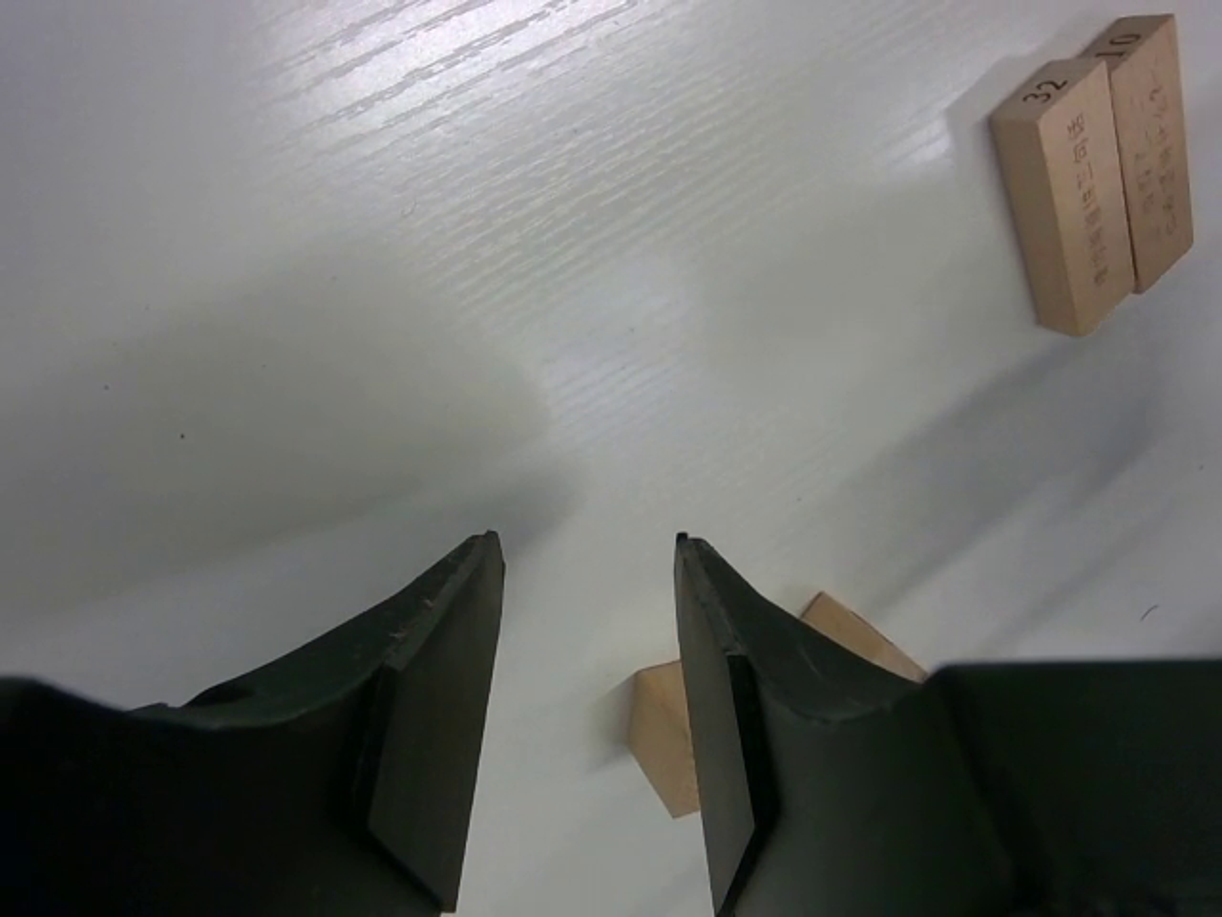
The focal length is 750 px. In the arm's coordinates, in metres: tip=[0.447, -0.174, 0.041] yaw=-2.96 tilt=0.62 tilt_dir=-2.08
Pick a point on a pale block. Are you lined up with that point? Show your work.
Pale block: at (1054, 128)
Going straight down, the gripper lands at: (531, 490)
Error right in the image ~ 0.136 m
Error up in the image ~ 0.078 m
Image right, in the arm's axes = (cos(yaw), sin(yaw)) = (cos(-2.96), sin(-2.96)) = (-0.984, -0.181)
Image up, in the arm's axes = (-sin(yaw), cos(yaw)) = (0.181, -0.984)
Move = error right * image right + error up * image up = 0.136 * (-0.984, -0.181) + 0.078 * (0.181, -0.984) = (-0.120, -0.101) m
Goal = tip + move = (0.447, -0.174) + (-0.120, -0.101) = (0.327, -0.275) m
Length of the move = sqrt((-0.120)**2 + (-0.101)**2) = 0.157 m
Lined up (within 0.02 m)? 0.157 >= 0.02, so no
